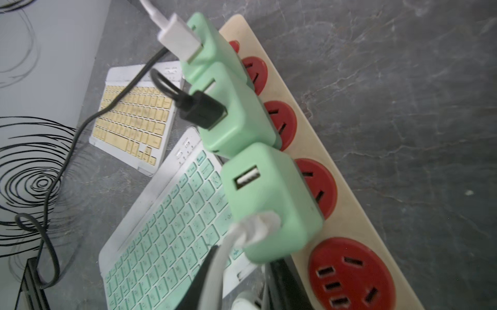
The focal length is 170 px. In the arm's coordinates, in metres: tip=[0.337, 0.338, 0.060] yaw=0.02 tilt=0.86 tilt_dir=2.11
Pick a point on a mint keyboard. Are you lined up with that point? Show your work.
Mint keyboard: at (147, 281)
Where the gripper would land if it went straight down: (274, 239)
Error right in the image ≈ -0.153 m
Error up in the image ≈ -0.056 m
Image right, in the arm's axes = (cos(yaw), sin(yaw)) = (cos(0.02), sin(0.02)) = (1.000, 0.020)
Image up, in the arm's axes = (-sin(yaw), cos(yaw)) = (-0.020, 1.000)
Move = error right × image right + error up × image up = -0.153 × (1.000, 0.020) + (-0.056) × (-0.020, 1.000) = (-0.152, -0.059) m
Target = tip + move = (0.337, 0.338) + (-0.152, -0.059) = (0.185, 0.279) m
Distance to move = √((-0.152)² + (-0.059)²) = 0.163 m
Lined up (within 0.02 m)? 0.163 ≥ 0.02, so no
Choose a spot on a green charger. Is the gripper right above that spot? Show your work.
Green charger: at (264, 184)
Where the gripper would land if it went straight down: (274, 239)
Error right in the image ≈ 0.027 m, ignoring height (the point only appears left of the landing spot because of the viewpoint)
Error up in the image ≈ 0.030 m
Image right, in the arm's axes = (cos(yaw), sin(yaw)) = (cos(0.02), sin(0.02)) = (1.000, 0.020)
Image up, in the arm's axes = (-sin(yaw), cos(yaw)) = (-0.020, 1.000)
Move = error right × image right + error up × image up = 0.027 × (1.000, 0.020) + 0.030 × (-0.020, 1.000) = (0.026, 0.031) m
Target = tip + move = (0.337, 0.338) + (0.026, 0.031) = (0.363, 0.369) m
Distance to move = √(0.026² + 0.031²) = 0.040 m
Lined up (within 0.02 m)? 0.040 ≥ 0.02, so no
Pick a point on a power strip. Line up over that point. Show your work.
Power strip: at (347, 224)
Where the gripper would land if it went straight down: (274, 239)
Error right in the image ≈ 0.051 m
Error up in the image ≈ 0.015 m
Image right, in the arm's axes = (cos(yaw), sin(yaw)) = (cos(0.02), sin(0.02)) = (1.000, 0.020)
Image up, in the arm's axes = (-sin(yaw), cos(yaw)) = (-0.020, 1.000)
Move = error right × image right + error up × image up = 0.051 × (1.000, 0.020) + 0.015 × (-0.020, 1.000) = (0.051, 0.016) m
Target = tip + move = (0.337, 0.338) + (0.051, 0.016) = (0.388, 0.354) m
Distance to move = √(0.051² + 0.016²) = 0.053 m
Lined up to begin with (within 0.02 m)? 0.053 ≥ 0.02, so no
